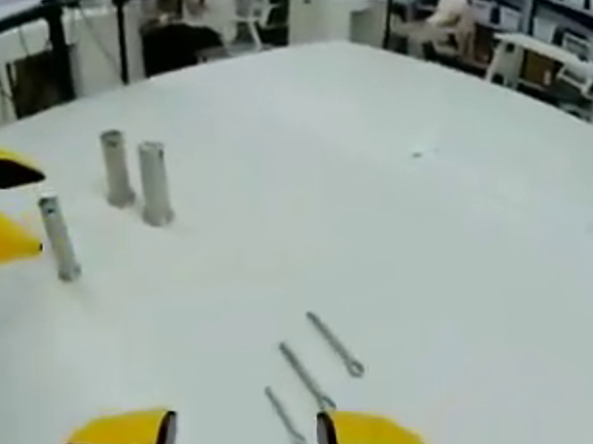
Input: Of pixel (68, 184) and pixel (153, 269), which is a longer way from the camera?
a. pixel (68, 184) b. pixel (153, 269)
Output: a.
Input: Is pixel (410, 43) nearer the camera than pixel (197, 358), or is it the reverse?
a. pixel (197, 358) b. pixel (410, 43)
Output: a.
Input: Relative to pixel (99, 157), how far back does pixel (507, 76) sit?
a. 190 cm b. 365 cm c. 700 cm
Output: b.
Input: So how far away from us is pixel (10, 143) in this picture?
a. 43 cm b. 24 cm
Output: a.
